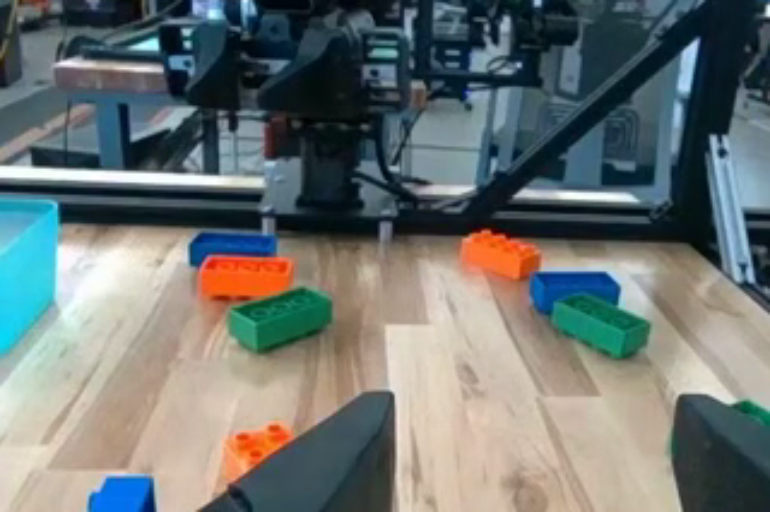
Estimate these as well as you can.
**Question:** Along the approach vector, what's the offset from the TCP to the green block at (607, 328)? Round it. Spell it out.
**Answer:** sixteen inches

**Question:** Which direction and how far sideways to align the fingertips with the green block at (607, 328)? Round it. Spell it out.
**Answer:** right: three inches

